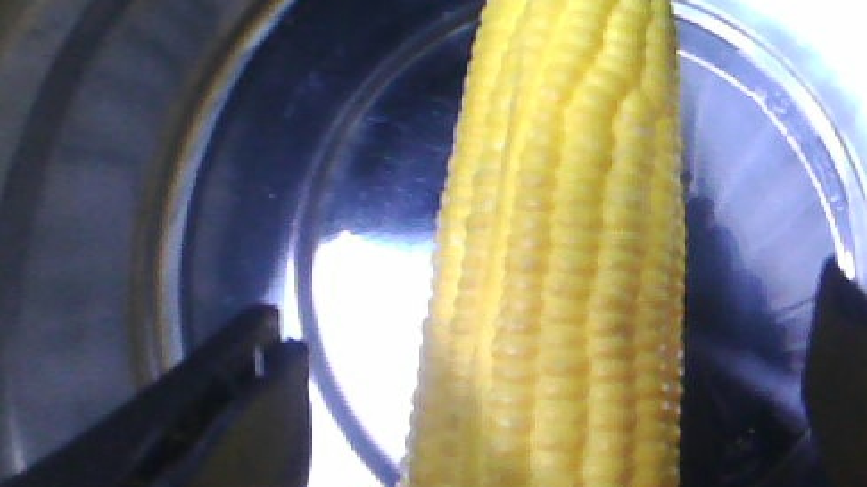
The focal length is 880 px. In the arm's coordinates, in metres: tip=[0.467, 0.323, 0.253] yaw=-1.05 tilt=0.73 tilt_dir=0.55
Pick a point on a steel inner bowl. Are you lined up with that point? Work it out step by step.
Steel inner bowl: pixel (150, 72)
Going straight down, the gripper lands at: (561, 381)
Offset right in the picture ≈ -0.084 m
Offset up in the picture ≈ 0.064 m
Picture right, in the arm's axes = (cos(yaw), sin(yaw)) = (cos(-1.05), sin(-1.05)) = (0.498, -0.867)
Picture up, in the arm's axes = (-sin(yaw), cos(yaw)) = (0.867, 0.498)
Move = offset right × picture right + offset up × picture up = -0.084 × (0.498, -0.867) + 0.064 × (0.867, 0.498) = (0.014, 0.105) m
Target = tip + move = (0.467, 0.323) + (0.014, 0.105) = (0.481, 0.428) m
Distance to move = √(0.014² + 0.105²) = 0.106 m
Lined up (within 0.02 m)? 0.106 ≥ 0.02, so no
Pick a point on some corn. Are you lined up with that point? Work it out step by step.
Corn: pixel (559, 268)
Going straight down, the gripper lands at: (561, 381)
Offset right in the picture ≈ -0.001 m
Offset up in the picture ≈ 0.019 m
Picture right, in the arm's axes = (cos(yaw), sin(yaw)) = (cos(-1.05), sin(-1.05)) = (0.498, -0.867)
Picture up, in the arm's axes = (-sin(yaw), cos(yaw)) = (0.867, 0.498)
Move = offset right × picture right + offset up × picture up = -0.001 × (0.498, -0.867) + 0.019 × (0.867, 0.498) = (0.016, 0.010) m
Target = tip + move = (0.467, 0.323) + (0.016, 0.010) = (0.483, 0.333) m
Distance to move = √(0.016² + 0.010²) = 0.019 m
Lined up (within 0.02 m)? 0.019 < 0.02, so yes
